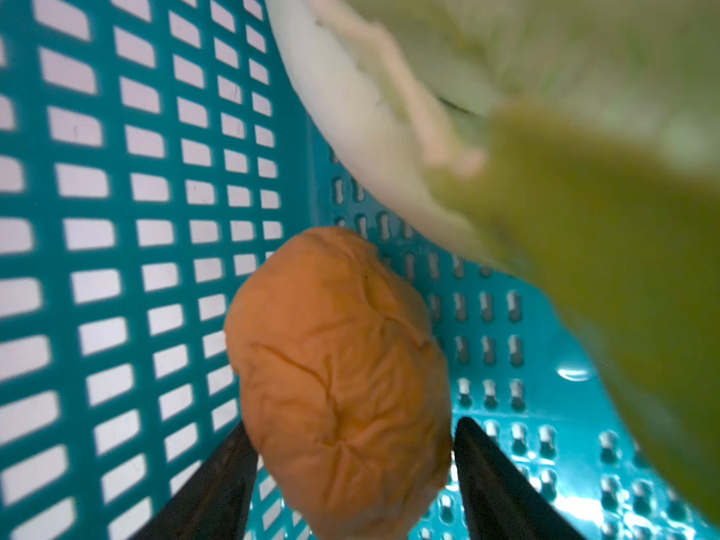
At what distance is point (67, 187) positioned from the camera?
0.063m

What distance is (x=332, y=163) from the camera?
125 mm

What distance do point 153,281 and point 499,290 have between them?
110 millimetres

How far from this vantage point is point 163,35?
8.0 cm

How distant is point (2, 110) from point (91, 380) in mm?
53

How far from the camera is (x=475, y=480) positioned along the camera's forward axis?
0.081 metres

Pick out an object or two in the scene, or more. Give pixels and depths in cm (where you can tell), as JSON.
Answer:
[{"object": "cabbage", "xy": [528, 117]}, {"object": "potato", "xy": [337, 374], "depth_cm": 7.0}]

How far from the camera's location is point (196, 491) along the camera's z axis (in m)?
0.065

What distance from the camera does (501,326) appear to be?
0.112m

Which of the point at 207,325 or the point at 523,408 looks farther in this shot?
the point at 523,408

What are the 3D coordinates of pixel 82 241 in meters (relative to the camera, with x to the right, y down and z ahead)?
(-0.061, -0.006, 0.065)

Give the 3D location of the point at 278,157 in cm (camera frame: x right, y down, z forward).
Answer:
(-3.2, -4.2, 11.8)

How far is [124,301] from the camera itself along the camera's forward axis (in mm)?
72

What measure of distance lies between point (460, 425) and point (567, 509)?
0.062m

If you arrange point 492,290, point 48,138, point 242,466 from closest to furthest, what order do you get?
1. point 48,138
2. point 242,466
3. point 492,290

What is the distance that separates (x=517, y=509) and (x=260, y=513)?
8.7 centimetres

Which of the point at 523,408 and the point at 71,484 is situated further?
the point at 523,408

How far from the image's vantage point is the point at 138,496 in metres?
0.074
